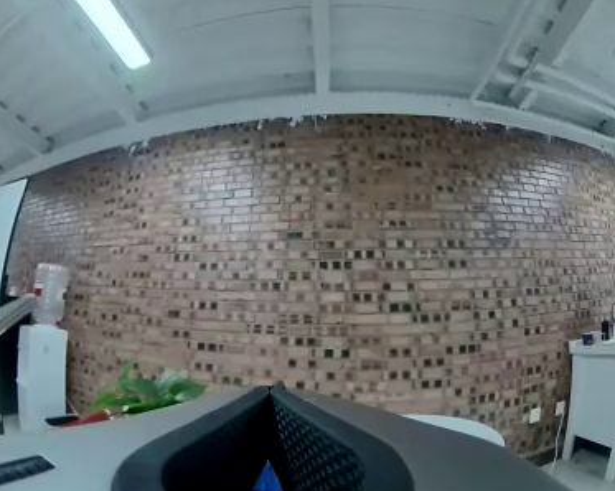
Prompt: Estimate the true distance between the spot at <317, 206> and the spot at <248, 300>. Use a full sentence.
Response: The real-world distance between the spot at <317, 206> and the spot at <248, 300> is approximately 0.78 meters.

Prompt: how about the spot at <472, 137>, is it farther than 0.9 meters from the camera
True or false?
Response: True

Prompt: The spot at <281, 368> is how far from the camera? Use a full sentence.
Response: The distance from the camera to the spot at <281, 368> comes out to 1.40 meters.

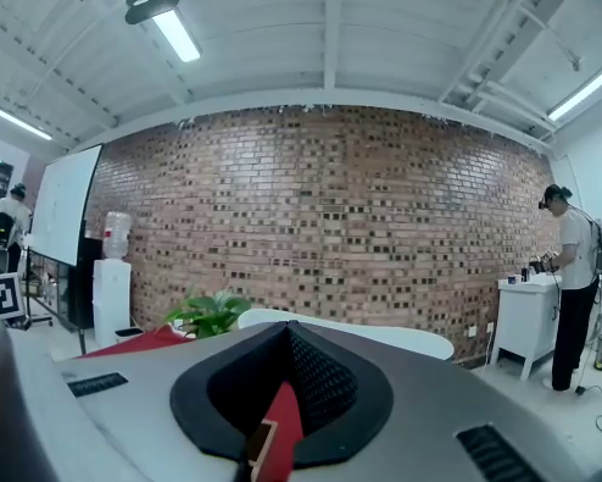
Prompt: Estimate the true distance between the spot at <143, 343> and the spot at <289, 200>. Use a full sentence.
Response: The real-world distance between the spot at <143, 343> and the spot at <289, 200> is approximately 1.41 meters.

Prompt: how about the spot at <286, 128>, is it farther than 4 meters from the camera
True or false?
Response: False

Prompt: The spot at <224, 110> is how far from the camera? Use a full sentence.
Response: The distance from the camera to the spot at <224, 110> comes out to 1.75 meters.

